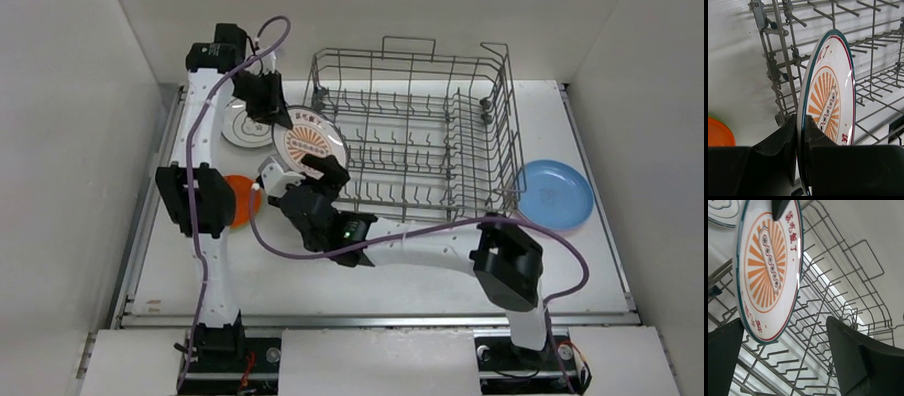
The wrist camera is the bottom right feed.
**Question:** Which way should I jog the tool to line it up with the plate at pixel 768,265, left or right?
**Answer:** Left.

